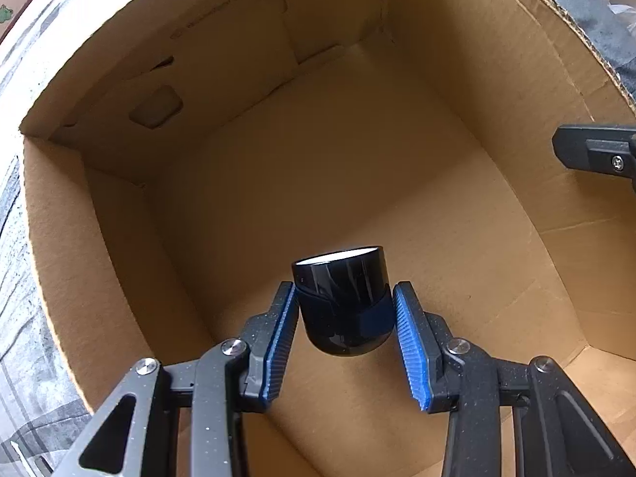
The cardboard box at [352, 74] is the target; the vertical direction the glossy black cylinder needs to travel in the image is up.
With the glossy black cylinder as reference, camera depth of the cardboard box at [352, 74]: farther.
